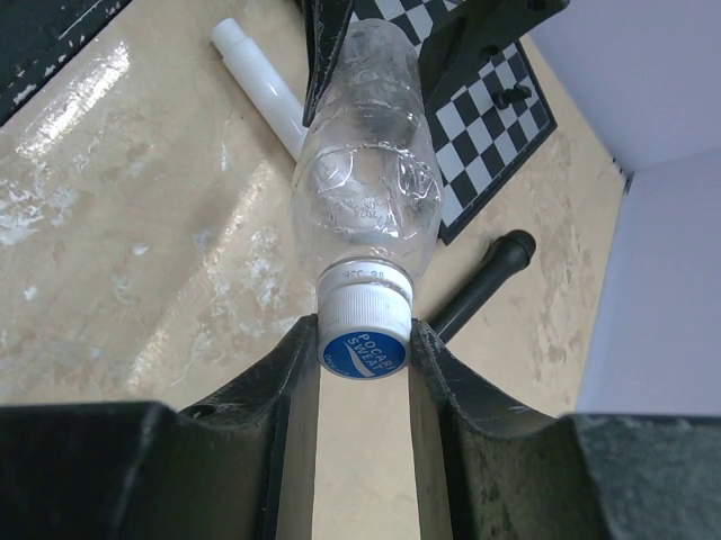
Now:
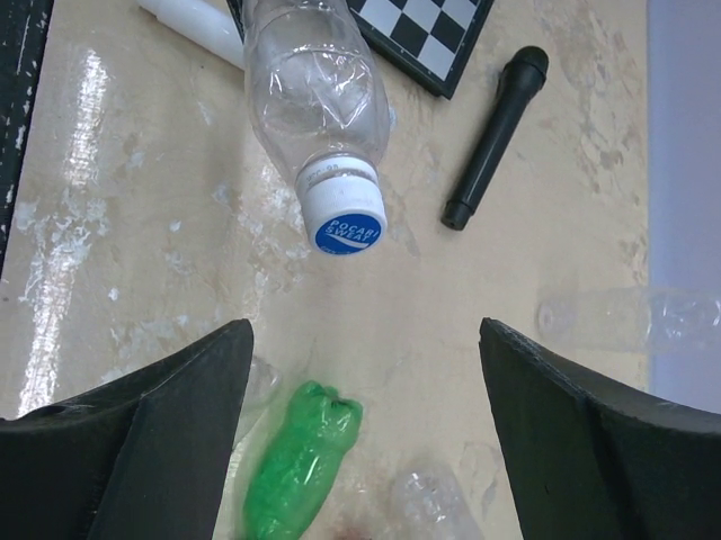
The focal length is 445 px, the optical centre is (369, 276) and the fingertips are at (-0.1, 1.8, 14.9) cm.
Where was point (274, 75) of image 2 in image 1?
[347, 157]
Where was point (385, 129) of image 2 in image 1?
[429, 257]
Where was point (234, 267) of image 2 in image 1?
[181, 317]
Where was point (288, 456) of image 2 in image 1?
out of view
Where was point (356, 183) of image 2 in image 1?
[400, 303]
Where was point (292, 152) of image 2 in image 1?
[332, 239]
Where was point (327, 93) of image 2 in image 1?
[394, 198]
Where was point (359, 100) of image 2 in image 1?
[422, 219]
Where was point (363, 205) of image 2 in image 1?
[407, 329]
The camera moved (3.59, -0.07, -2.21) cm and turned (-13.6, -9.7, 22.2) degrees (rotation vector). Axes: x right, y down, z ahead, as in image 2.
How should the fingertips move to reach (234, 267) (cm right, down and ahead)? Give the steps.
In image 1: (181, 317)
Lens distortion: small
With the camera's turn undone = (181, 317) rotated by (13.6, 9.7, -22.2) degrees = (272, 264)
Shift in x = 272 − 234 = 38 px
Pixels from centre = 272 − 369 = -97 px
Depth = (focal length × move right − pixels from centre × move ahead) ÷ shift = (445 × 3.59 − (-97) × (-2.21)) ÷ 38 = (1597.55 − 214.37) ÷ 38 = 1383.18 ÷ 38 = 36.4 cm
Right of the camera = (x − centre x) × depth ÷ focal length = (234 − 369) × 36.4 ÷ 445 = -11.0 cm
Down from the camera = (y − centre y) × depth ÷ focal length = (267 − 276) × 36.4 ÷ 445 = -0.7 cm
Offset = (right, down, depth) − fingertips = (-11.0, -0.7, 36.4) − (-0.1, 1.8, 14.9) = (-10.9, -2.5, 21.5) cm
Would the fingertips close on that exact spot? no
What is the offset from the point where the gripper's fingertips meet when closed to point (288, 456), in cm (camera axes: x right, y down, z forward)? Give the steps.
In image 1: out of view, so can't triangulate
Depth by eye ≈ 33.4 cm
Right of the camera = (x − centre x) × depth ÷ focal length = (288 − 369) × 33.4 ÷ 445 = -6.1 cm
Down from the camera = (y − centre y) × depth ÷ focal length = (456 − 276) × 33.4 ÷ 445 = 13.5 cm
Offset = (right, down, depth) − fingertips = (-6.1, 13.5, 33.4) − (-0.1, 1.8, 14.9) = (-6.0, 11.7, 18.5) cm
Would the fingertips close on that exact spot? no
